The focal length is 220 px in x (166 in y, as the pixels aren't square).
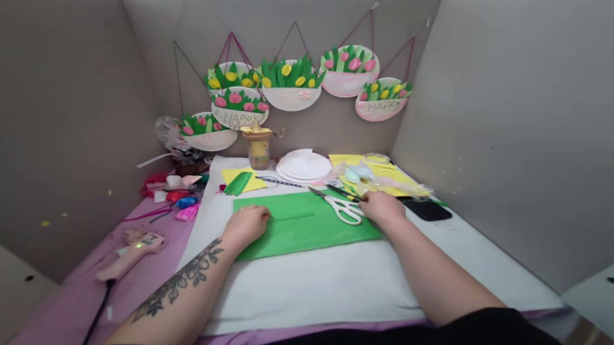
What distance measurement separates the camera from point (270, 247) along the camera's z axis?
0.424 metres

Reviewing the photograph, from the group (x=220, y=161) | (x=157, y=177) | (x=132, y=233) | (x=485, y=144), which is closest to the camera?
(x=132, y=233)

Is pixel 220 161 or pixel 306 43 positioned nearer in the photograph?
pixel 306 43

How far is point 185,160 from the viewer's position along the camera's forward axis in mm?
686

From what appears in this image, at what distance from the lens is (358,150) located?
2.690 feet

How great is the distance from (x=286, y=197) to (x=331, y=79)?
0.461 meters

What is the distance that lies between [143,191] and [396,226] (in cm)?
60.5

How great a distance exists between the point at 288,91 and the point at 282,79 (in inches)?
1.74

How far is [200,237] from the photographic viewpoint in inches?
17.15

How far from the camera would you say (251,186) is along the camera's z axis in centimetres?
62.2

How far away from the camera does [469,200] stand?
0.529m

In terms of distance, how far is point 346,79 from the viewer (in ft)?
1.998

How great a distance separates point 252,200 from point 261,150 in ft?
0.748

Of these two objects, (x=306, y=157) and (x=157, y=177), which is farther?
(x=306, y=157)

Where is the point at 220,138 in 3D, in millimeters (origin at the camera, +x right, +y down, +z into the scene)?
(-289, -153, 691)

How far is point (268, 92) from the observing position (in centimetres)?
57.4

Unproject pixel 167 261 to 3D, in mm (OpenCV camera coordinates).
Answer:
(-250, 213, 379)

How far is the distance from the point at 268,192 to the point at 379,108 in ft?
1.626

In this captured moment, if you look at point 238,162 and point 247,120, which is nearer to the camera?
point 247,120

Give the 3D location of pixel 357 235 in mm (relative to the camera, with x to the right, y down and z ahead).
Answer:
(102, 173, 473)

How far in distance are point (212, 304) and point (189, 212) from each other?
0.847 feet

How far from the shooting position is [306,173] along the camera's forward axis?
0.686 metres

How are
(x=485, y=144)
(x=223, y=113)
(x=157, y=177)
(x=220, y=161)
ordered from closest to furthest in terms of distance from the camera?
(x=485, y=144) < (x=157, y=177) < (x=223, y=113) < (x=220, y=161)
